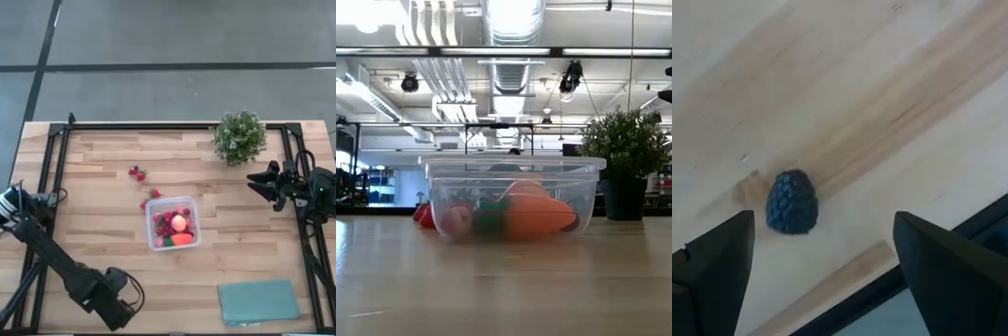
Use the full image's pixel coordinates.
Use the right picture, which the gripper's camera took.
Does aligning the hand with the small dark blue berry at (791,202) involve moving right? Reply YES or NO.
NO
